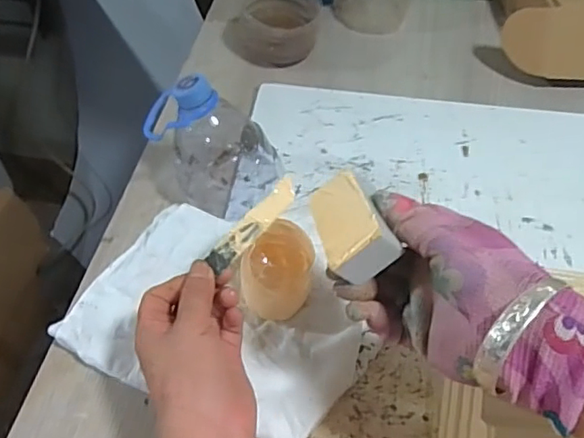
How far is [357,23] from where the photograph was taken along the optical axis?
2.500 ft

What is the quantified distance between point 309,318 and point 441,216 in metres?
0.194

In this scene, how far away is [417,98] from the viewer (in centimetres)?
66.9

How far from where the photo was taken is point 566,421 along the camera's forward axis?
226 mm

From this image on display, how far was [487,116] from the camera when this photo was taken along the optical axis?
0.635 m

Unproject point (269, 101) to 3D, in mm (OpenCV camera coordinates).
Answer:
(-27, -139, 640)

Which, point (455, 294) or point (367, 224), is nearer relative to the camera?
point (455, 294)

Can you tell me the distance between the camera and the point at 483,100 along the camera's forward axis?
677 millimetres

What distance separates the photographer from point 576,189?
563mm

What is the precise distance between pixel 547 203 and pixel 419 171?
133 mm

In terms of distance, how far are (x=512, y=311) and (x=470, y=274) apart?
0.085ft

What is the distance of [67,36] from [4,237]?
20.83 inches

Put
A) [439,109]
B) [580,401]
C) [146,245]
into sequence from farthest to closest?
[439,109], [146,245], [580,401]

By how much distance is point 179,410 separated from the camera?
0.934 feet

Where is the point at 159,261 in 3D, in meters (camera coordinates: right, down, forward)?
(-0.112, 0.037, 0.456)

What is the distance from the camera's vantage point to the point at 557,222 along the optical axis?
535 mm

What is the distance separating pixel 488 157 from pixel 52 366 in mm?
480

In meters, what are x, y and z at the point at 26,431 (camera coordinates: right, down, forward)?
(-0.197, 0.158, 0.396)

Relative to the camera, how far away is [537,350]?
23.0cm

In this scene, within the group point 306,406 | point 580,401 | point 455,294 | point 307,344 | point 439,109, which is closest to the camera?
point 580,401

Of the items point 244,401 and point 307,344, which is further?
point 307,344

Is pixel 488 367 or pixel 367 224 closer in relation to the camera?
pixel 488 367

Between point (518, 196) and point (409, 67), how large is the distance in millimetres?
248
